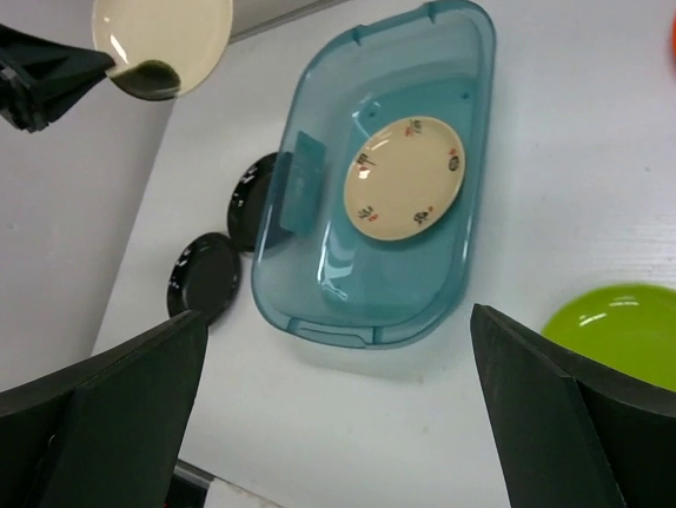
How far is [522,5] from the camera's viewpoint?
0.519 m

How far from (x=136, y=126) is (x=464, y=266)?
791mm

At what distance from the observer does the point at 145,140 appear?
94.2 cm

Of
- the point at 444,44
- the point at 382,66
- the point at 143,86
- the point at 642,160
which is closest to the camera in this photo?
the point at 642,160

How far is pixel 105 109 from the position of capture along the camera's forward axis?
2.893ft

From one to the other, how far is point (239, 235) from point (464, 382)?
0.372m

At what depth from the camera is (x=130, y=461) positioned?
0.100 meters

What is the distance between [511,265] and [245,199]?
0.397m

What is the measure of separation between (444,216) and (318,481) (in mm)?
306

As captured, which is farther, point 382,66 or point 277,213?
point 382,66

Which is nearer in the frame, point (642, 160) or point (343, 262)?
point (642, 160)

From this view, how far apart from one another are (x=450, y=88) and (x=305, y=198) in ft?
0.700

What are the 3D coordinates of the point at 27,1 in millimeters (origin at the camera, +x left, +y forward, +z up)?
(515, 787, 418)

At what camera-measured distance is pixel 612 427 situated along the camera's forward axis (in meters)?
0.066

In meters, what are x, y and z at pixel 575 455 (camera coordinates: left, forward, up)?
(-0.041, 0.078, -0.035)

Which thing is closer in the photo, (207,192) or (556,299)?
(556,299)

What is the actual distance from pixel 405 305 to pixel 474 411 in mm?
125

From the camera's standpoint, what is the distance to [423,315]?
1.247ft

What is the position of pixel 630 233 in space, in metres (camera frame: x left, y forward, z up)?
(-0.247, 0.381, 0.017)

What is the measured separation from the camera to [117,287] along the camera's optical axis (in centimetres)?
83.4

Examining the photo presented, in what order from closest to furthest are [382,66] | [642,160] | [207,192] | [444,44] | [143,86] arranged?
[642,160] < [143,86] < [444,44] < [382,66] < [207,192]

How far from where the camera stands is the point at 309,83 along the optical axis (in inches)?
22.51

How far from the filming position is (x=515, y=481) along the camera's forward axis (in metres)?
0.108
